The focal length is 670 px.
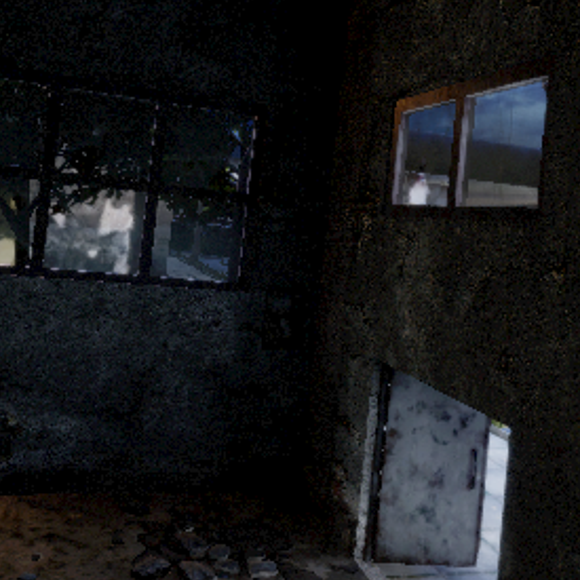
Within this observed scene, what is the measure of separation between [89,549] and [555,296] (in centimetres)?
537

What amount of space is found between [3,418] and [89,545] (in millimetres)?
1892

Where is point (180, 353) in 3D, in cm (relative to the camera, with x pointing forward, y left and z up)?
(886, 143, -74)

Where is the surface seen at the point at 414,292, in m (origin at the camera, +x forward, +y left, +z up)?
(6.93, -1.23, 0.03)

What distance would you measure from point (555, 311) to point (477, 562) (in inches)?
181

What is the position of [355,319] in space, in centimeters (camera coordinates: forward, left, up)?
(823, -76, -29)

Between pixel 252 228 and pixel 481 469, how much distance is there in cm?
396

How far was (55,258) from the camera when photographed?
2967cm

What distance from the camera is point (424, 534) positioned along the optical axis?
26.3 feet

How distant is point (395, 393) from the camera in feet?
25.5

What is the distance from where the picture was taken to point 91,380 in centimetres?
855

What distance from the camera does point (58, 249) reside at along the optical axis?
29.6 meters

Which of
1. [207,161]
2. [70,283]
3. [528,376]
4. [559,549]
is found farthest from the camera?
[207,161]

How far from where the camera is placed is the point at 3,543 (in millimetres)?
7344

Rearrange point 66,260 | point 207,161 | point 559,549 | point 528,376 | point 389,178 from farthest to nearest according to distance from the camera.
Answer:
point 66,260
point 207,161
point 389,178
point 528,376
point 559,549

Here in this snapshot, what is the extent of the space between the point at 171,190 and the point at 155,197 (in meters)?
0.23

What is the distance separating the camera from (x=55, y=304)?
8.28 m

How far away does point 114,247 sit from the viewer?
3040 cm

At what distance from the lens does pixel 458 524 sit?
806cm

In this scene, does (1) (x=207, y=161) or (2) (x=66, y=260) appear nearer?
(1) (x=207, y=161)

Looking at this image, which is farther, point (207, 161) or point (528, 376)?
point (207, 161)

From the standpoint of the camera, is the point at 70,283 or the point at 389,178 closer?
the point at 389,178

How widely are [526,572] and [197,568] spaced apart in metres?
3.28
